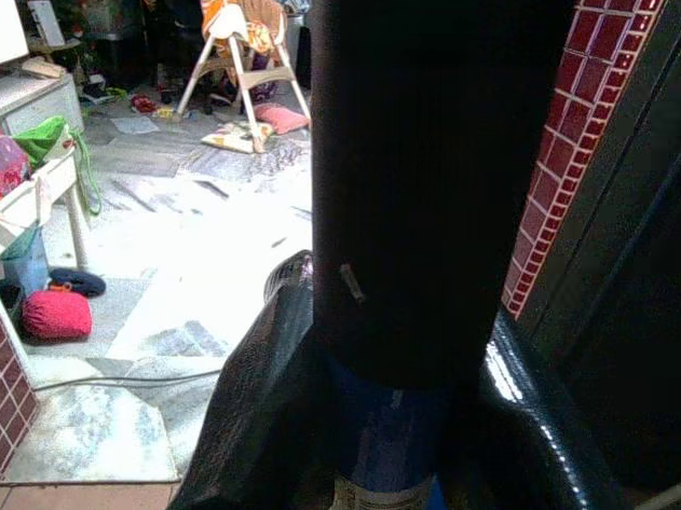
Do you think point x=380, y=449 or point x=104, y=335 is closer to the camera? point x=380, y=449
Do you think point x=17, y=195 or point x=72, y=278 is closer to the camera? point x=17, y=195
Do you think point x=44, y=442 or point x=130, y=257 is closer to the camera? point x=44, y=442
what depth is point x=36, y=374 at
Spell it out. one hundred two centimetres
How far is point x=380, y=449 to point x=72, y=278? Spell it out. one hundred thirty-eight centimetres
